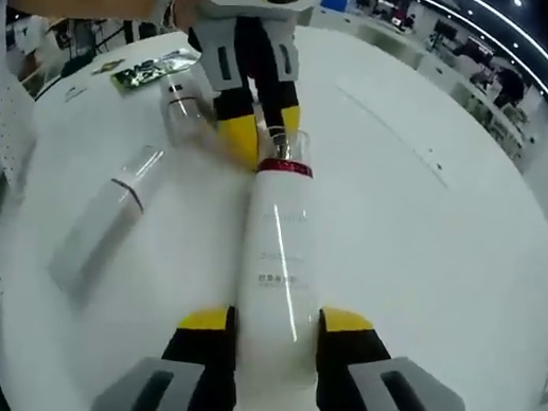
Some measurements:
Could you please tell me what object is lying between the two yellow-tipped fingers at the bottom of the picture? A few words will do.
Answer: A white bottle
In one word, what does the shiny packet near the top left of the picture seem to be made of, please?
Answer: Foil
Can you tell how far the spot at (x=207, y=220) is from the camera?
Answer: 6.1 inches
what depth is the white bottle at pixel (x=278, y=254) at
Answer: 4.3 inches
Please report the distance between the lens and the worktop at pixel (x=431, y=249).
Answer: 6.7 inches
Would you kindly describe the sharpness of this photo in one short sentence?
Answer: The photo is somewhat soft and blurry, with little fine detail.
